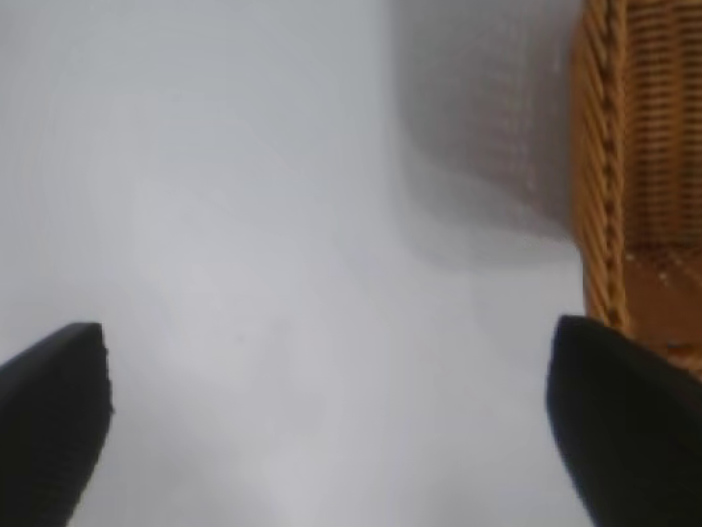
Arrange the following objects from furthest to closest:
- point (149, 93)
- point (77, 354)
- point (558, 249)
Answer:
point (558, 249) > point (149, 93) > point (77, 354)

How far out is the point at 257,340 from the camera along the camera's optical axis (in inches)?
13.80

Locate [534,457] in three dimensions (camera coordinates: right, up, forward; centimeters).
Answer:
(9.9, -10.5, 38.2)

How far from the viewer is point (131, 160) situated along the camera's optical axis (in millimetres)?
322

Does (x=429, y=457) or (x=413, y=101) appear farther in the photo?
(x=429, y=457)

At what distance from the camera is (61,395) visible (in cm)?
10.4

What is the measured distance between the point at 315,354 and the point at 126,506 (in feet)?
0.419

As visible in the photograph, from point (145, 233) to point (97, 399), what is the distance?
0.732 feet

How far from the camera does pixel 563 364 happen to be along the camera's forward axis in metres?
0.120

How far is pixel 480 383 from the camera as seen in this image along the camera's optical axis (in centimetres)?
36.9

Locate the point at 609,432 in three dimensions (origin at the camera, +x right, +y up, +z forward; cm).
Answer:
(3.8, -2.5, 10.5)

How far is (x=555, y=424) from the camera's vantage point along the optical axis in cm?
12.5

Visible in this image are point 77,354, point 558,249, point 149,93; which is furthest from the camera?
point 558,249

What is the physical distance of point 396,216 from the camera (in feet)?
1.122

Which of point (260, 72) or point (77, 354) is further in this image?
point (260, 72)

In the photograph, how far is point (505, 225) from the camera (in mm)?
349

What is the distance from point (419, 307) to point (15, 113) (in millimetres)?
216

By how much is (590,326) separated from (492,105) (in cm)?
23.6

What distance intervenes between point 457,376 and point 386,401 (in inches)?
1.57

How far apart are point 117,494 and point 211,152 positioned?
18.5 centimetres

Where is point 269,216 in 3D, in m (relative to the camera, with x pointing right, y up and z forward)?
(-0.040, 0.023, 0.335)

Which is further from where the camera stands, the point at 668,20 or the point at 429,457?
the point at 429,457

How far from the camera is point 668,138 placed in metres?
0.334
